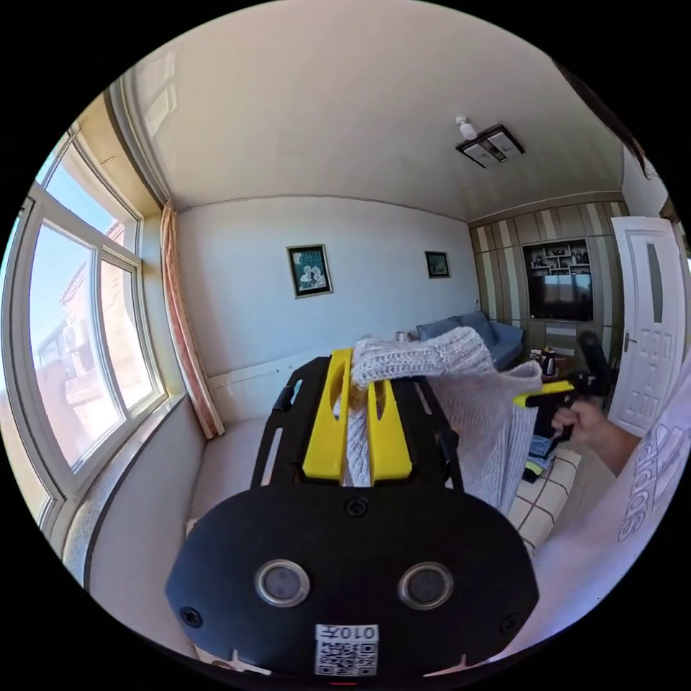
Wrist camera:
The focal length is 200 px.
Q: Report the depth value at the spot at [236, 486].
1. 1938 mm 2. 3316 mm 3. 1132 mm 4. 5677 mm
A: 3
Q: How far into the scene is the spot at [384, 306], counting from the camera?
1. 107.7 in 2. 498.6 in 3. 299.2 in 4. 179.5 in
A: 1
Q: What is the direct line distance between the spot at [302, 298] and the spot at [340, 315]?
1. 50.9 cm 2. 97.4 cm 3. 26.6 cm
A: 1
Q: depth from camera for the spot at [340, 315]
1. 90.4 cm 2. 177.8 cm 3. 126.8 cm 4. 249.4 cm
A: 4
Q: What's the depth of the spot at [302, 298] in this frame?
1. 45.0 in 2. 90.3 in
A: 2
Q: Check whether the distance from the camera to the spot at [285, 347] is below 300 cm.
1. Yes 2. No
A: 1
